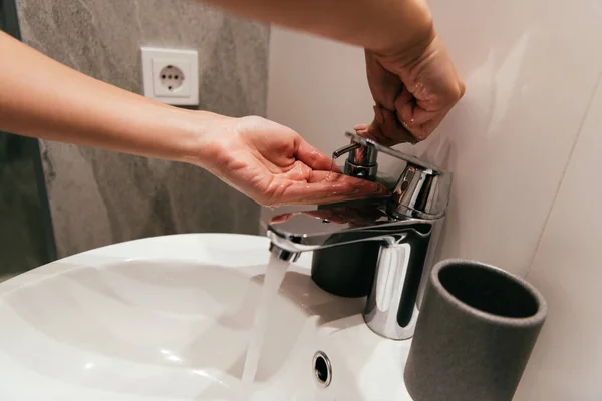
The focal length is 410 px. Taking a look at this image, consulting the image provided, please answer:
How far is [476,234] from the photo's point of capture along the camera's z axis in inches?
16.0

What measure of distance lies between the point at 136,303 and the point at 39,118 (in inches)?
10.1

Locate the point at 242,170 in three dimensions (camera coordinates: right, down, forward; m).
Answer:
(-0.06, -0.03, 0.44)

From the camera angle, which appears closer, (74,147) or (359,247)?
(359,247)

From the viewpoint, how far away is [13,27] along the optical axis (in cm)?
62

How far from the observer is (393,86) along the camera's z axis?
0.43m

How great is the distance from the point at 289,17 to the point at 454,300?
0.24 metres

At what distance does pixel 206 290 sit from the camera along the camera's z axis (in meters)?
0.54

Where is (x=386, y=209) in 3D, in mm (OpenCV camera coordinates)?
(86, 9, 413)

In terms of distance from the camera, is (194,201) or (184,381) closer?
(184,381)

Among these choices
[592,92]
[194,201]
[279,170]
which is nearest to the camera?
[592,92]

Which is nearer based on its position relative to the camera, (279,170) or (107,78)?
(279,170)

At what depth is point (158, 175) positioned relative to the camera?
0.79 meters

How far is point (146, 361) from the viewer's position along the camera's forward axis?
519 mm

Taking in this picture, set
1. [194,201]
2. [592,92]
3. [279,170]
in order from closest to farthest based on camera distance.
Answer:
[592,92] → [279,170] → [194,201]

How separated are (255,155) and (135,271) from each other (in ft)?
0.72

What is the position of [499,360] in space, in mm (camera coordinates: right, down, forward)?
(143, 116, 299)

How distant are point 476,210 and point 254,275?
275 mm

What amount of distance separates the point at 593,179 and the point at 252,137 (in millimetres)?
327

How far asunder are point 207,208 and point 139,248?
1.06ft

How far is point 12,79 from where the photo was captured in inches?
14.9

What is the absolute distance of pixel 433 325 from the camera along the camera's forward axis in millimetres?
323

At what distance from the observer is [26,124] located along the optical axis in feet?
1.30
